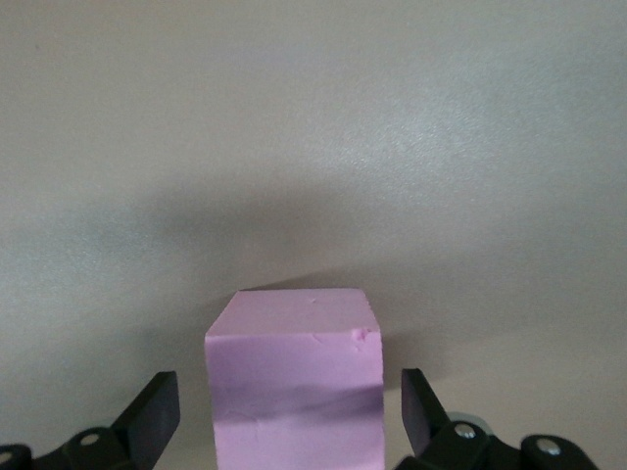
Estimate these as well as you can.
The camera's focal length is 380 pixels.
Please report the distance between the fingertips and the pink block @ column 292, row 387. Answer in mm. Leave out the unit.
27

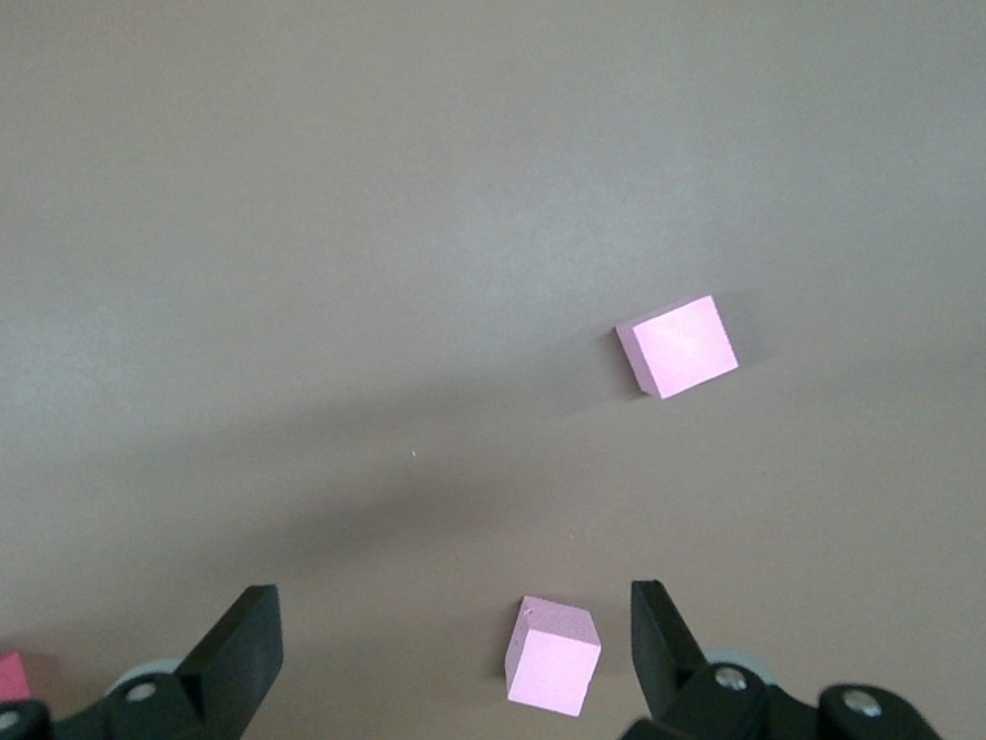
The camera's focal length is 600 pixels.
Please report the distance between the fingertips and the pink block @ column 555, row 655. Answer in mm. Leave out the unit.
343

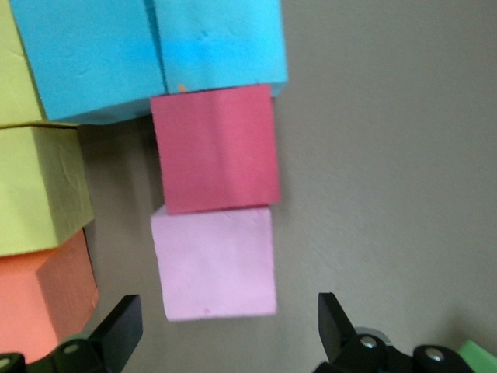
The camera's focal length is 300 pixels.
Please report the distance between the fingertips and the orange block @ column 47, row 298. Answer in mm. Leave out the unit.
101

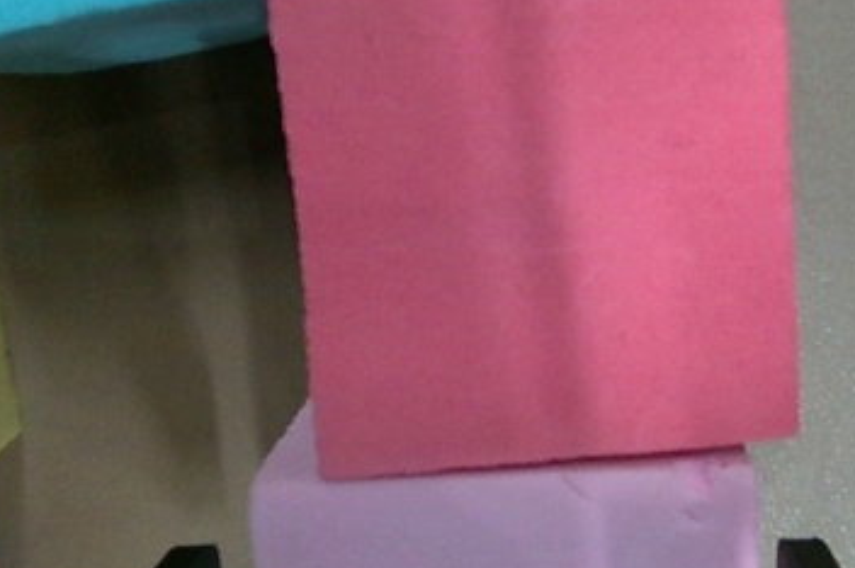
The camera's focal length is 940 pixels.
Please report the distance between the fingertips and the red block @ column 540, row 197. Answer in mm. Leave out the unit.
82

